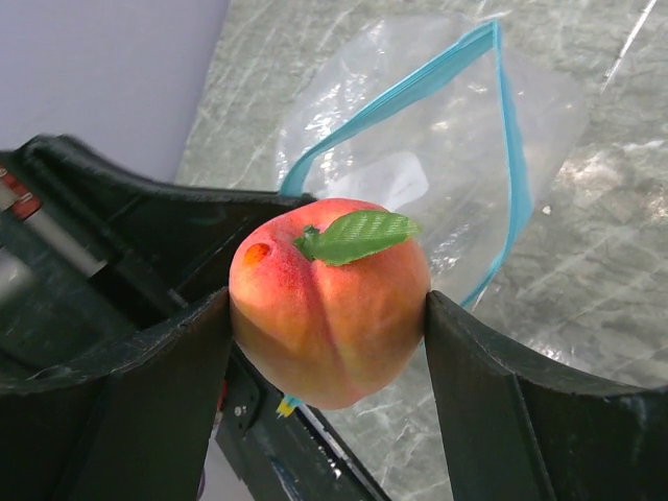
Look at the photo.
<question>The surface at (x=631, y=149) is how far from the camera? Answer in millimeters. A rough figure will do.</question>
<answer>Close to 235 millimetres.</answer>
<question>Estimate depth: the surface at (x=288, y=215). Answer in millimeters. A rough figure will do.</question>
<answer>Looks like 143 millimetres.</answer>
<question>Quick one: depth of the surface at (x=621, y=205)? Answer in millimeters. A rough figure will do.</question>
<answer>The depth is 236 millimetres.</answer>
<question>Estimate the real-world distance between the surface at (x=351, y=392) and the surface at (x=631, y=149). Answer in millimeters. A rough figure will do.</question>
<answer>I get 221 millimetres.</answer>
